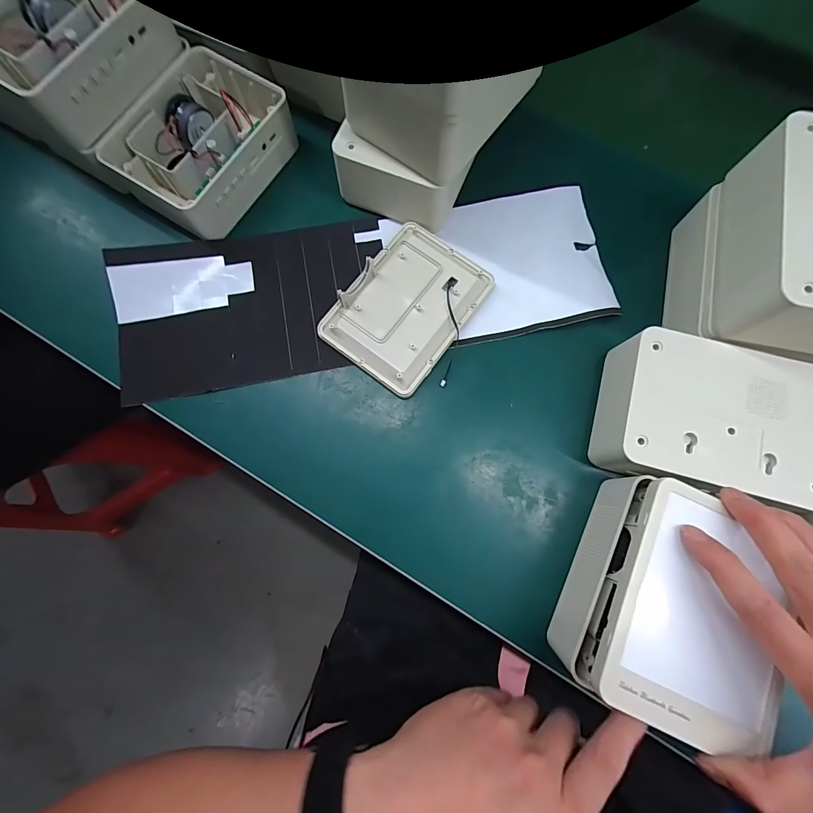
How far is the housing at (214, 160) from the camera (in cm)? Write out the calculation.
Edges: (257, 74), (147, 206)
Actual size ~ 15.5 cm
Size in the image = sqrt((257 - 147)**2 + (206 - 74)**2) = 172 px
Focal length ~ 380 px
Distance from the camera = focal length * actual size / size in the image = 380 * 15.5 / 172 = 34.2 cm
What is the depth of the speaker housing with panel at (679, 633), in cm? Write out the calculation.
Edges: (671, 478), (671, 737)
Actual size ~ 17.4 cm
Size in the image = 737 - 478 = 259 px
Distance from the camera = focal length * actual size / size in the image = 380 * 17.4 / 259 = 25.5 cm
